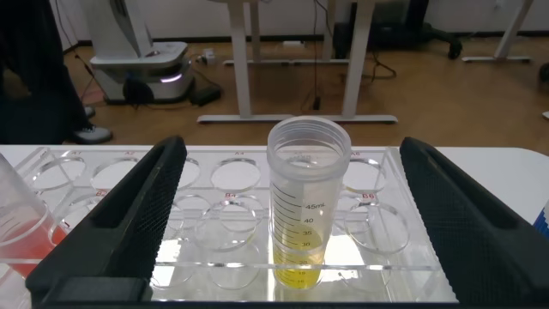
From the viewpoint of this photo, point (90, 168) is 0.17 m away.
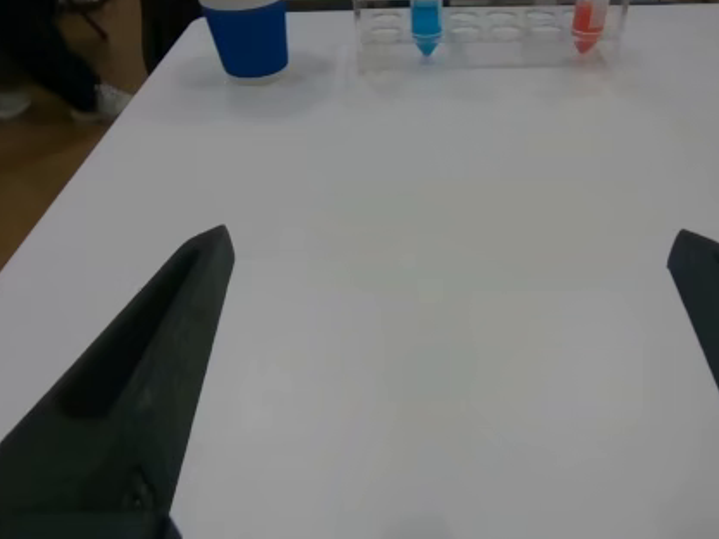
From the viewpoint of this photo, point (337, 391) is 0.27 m away.
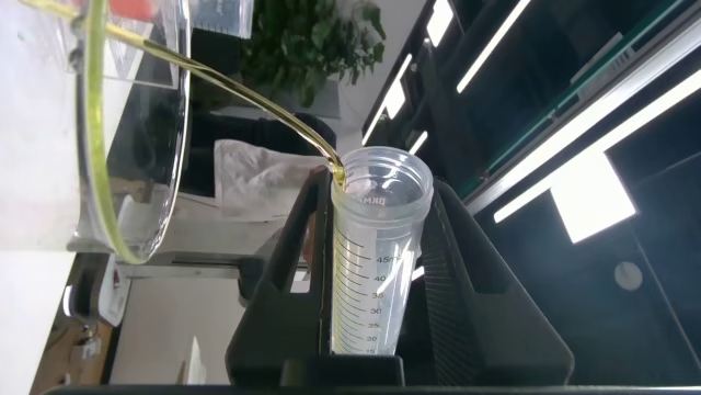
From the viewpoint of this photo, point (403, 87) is 5.11 m away.
